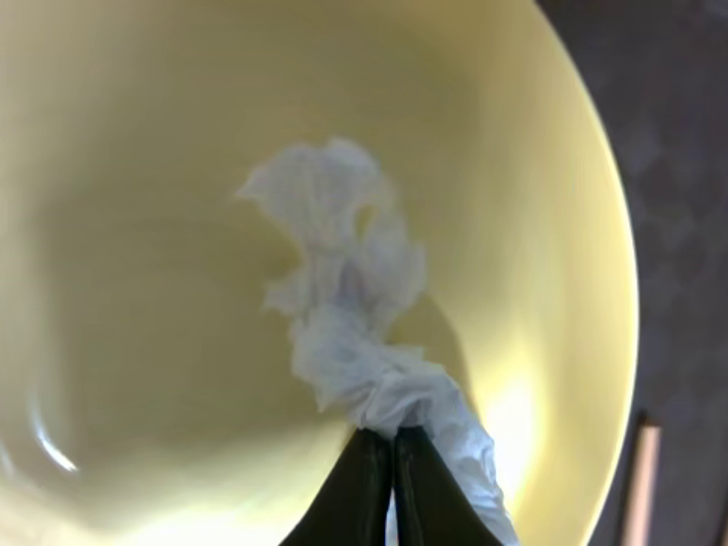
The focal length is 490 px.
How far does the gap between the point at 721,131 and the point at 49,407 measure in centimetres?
17.2

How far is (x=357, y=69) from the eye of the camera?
9.7 cm

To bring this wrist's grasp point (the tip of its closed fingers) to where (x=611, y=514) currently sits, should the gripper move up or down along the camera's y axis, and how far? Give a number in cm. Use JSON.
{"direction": "down", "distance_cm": 3.6}

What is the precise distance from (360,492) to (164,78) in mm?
77

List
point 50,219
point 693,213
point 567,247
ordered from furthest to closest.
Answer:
point 693,213, point 567,247, point 50,219

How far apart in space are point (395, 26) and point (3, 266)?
83mm

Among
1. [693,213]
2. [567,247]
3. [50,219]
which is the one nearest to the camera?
[50,219]

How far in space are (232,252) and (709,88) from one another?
0.424ft

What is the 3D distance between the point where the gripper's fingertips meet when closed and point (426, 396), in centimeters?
1.4

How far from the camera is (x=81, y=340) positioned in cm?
9.2

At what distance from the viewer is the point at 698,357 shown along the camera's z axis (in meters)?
0.140

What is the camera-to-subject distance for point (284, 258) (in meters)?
0.099

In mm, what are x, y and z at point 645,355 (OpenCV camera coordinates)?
(78, 23, 133)

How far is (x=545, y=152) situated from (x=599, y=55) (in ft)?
0.111

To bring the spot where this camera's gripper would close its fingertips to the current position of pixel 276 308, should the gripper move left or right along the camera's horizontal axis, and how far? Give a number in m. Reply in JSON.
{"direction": "left", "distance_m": 0.020}

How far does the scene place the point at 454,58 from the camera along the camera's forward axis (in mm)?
99

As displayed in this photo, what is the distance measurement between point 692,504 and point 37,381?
0.592 feet

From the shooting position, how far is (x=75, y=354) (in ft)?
0.300

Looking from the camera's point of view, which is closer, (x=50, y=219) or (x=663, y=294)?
(x=50, y=219)

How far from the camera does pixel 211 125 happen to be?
93 millimetres

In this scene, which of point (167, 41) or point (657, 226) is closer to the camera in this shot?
point (167, 41)

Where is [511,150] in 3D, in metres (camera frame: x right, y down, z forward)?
(0.031, -0.026, 0.103)

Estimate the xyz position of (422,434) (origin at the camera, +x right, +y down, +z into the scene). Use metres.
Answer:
(0.010, 0.026, 0.079)

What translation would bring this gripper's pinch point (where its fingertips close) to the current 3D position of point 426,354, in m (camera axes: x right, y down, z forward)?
(0.011, -0.016, 0.012)

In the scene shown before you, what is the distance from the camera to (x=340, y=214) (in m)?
0.101

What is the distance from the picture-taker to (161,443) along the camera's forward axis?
9.7 cm
